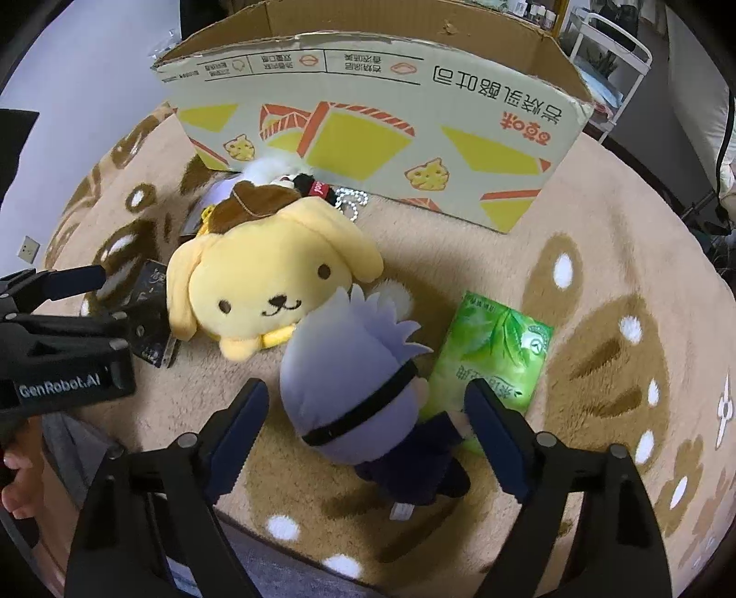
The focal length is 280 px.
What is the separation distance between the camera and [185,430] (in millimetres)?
142

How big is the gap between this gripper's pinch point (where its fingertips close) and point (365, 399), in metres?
0.035

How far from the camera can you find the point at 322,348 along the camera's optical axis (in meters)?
0.102

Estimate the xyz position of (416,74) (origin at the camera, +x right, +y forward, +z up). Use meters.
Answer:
(0.020, 0.087, 0.095)

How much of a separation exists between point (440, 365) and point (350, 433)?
0.053m

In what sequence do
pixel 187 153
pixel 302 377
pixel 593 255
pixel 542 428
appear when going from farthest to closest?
pixel 187 153 > pixel 593 255 > pixel 542 428 > pixel 302 377

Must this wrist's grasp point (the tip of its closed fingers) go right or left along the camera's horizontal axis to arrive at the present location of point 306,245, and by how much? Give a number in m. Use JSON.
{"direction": "left", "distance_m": 0.027}

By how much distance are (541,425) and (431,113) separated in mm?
179

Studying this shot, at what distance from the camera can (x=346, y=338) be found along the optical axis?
103mm

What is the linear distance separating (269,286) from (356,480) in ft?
0.372

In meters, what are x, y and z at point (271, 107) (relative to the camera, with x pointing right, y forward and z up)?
(-0.052, 0.122, 0.109)

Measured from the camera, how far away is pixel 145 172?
0.672ft

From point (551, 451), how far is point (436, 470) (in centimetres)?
5.3

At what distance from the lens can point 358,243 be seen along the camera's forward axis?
0.435 feet

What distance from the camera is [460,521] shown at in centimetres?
12.6

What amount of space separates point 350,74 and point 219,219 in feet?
0.300

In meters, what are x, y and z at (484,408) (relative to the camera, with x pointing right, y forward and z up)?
(0.041, 0.089, -0.036)

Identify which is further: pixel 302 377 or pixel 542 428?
pixel 542 428

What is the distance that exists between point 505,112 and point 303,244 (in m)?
0.107

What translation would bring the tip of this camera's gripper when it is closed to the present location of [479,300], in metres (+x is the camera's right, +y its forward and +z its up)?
(0.055, 0.005, 0.039)

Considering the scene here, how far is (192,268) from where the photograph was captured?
11.4 centimetres

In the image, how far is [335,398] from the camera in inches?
3.75

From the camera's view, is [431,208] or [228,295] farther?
[431,208]

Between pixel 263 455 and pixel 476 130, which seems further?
pixel 263 455

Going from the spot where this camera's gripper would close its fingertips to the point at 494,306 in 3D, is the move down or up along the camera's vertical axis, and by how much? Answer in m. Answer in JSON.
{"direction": "up", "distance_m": 0.036}

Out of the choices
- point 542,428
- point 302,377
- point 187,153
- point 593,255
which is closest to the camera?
point 302,377

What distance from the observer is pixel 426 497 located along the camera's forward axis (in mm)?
98
